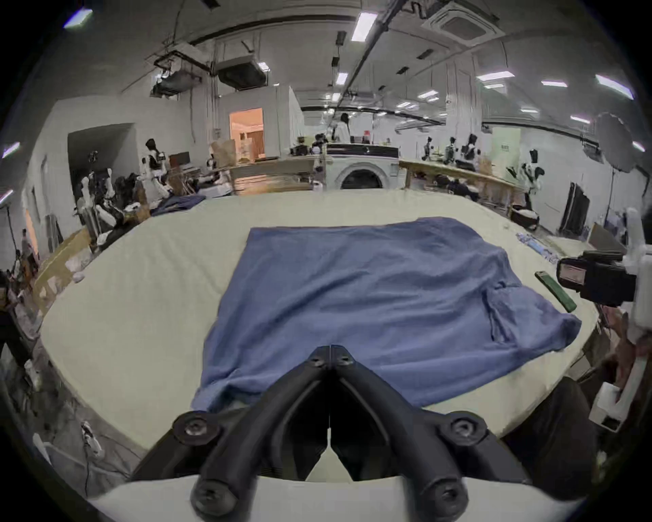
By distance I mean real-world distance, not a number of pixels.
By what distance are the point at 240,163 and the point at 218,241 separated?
4.137 ft

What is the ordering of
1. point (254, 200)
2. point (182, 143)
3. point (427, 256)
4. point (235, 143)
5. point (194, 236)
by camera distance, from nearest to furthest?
point (427, 256), point (194, 236), point (254, 200), point (235, 143), point (182, 143)

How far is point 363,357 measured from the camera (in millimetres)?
202

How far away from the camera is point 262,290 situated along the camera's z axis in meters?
0.292

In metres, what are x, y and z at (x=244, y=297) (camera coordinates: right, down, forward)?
(-0.124, 0.054, 0.275)

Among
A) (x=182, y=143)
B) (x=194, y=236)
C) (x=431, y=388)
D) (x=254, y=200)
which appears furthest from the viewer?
(x=182, y=143)

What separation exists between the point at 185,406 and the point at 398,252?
434mm

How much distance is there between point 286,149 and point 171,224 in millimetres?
5835

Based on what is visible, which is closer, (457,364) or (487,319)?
(457,364)

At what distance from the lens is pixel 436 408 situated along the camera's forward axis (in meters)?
0.142

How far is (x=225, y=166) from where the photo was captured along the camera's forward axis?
51.76 inches

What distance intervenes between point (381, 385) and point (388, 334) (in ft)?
0.537

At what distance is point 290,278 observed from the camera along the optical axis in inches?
12.39

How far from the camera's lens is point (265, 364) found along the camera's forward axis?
0.633 feet

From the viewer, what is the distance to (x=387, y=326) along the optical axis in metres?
0.237

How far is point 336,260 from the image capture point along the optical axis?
14.46 inches

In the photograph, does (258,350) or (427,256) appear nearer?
(258,350)

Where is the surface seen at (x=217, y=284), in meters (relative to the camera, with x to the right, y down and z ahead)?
(-0.199, 0.042, 0.319)

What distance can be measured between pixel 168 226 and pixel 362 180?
1.339 m

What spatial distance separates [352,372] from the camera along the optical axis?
0.085 meters

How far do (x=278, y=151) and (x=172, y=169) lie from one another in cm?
320.4

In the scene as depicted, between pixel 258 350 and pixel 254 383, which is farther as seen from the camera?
pixel 258 350

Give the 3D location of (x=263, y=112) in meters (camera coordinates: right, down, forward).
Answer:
(-1.916, -4.540, 4.549)
